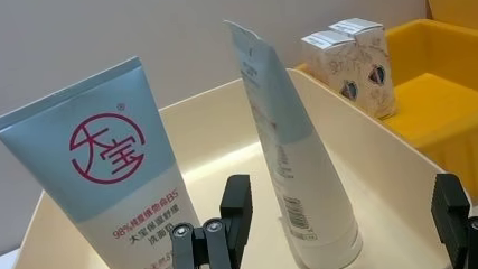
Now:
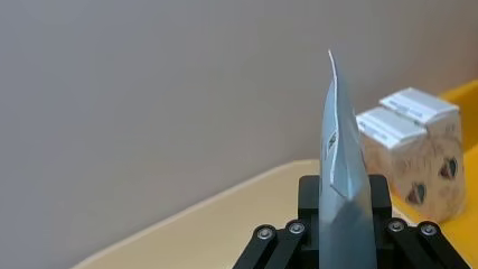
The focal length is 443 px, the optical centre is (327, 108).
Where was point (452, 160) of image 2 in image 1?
[380, 68]
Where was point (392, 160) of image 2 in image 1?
[325, 60]
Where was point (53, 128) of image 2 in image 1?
[79, 28]
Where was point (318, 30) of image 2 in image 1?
out of view
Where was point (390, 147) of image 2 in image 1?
[323, 49]
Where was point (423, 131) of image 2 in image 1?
[352, 39]
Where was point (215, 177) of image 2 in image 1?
[198, 80]
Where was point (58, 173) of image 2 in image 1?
[82, 63]
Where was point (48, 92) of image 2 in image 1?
[76, 0]
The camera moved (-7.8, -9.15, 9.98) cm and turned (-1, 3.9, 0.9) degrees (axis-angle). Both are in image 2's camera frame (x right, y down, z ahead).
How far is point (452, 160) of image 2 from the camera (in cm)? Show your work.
In image 1: (380, 68)
Lens distortion: small
Corrected for the turn = (380, 68) rotated by (1, -3.9, -0.9) degrees = (349, 60)
Parallax in x = 349 − 452 = -103 px
Pixels from centre = 349 − 327 = 22 px
Depth = (focal length × move right − pixels from centre × move ahead) ÷ parallax = (443 × (-7.8) − 22 × 9.98) ÷ (-103) = (-3455.4 − 219.56) ÷ (-103) = -3674.96 ÷ (-103) = 35.7 cm
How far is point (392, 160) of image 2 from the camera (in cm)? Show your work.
In image 1: (325, 60)
Lens distortion: small
Corrected for the turn = (325, 60) rotated by (1, -3.9, -0.9) degrees = (294, 52)
Parallax in y = 52 − 160 = -108 px
Pixels from centre = 52 − 108 = -56 px
Depth = (focal length × move down − pixels from centre × move ahead) ÷ parallax = (443 × (-9.15) − (-56) × 9.98) ÷ (-108) = (-4053.45 − (-558.88)) ÷ (-108) = -3494.57 ÷ (-108) = 32.4 cm
